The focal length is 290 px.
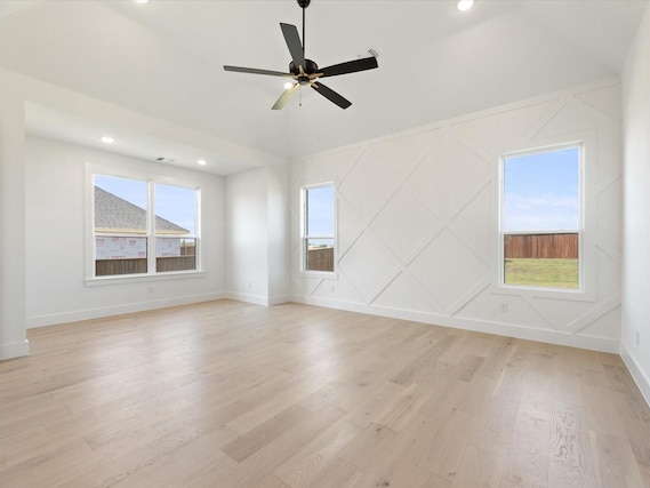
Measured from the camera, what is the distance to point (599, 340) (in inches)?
121

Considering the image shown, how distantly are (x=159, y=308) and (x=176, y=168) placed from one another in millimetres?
2720

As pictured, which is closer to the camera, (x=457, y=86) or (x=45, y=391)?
(x=45, y=391)

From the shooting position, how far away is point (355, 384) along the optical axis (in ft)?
8.07

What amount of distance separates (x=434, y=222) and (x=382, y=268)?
1148 millimetres

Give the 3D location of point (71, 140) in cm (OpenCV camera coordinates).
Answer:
(-374, -154, 454)

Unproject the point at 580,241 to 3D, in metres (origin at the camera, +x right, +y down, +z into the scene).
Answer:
(2.96, -0.02, 3.25)

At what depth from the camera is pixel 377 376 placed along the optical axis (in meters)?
2.61

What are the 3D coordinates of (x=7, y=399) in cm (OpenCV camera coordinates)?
(-241, 118, 235)

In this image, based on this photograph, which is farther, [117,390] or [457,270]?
[457,270]

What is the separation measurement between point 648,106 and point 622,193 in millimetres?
1172

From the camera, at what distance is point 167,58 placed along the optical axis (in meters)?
3.62

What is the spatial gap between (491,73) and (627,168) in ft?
5.77

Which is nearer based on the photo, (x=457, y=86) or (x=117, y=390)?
(x=117, y=390)

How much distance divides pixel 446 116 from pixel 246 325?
4.22 m

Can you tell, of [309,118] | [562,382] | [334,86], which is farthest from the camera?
[309,118]

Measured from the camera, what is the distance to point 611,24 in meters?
2.48

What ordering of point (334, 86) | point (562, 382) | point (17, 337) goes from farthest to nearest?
1. point (334, 86)
2. point (17, 337)
3. point (562, 382)

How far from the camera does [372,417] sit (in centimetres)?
198

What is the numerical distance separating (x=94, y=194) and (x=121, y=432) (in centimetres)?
447

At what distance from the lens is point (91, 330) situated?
13.7ft

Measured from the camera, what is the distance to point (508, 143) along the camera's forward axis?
3694mm

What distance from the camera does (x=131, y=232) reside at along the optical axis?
5458 millimetres
